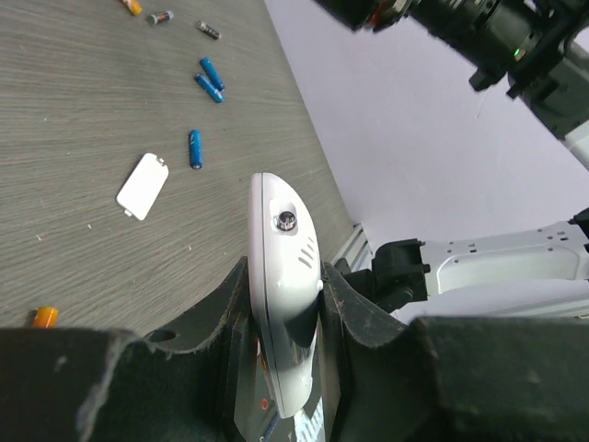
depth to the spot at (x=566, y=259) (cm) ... 42.3
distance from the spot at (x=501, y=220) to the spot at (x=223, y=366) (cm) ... 80.5
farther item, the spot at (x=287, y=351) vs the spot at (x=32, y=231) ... spot at (x=32, y=231)
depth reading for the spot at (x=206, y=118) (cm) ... 41.7
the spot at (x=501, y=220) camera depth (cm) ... 74.3
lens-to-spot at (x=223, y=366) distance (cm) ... 7.0
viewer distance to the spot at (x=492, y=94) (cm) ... 68.4
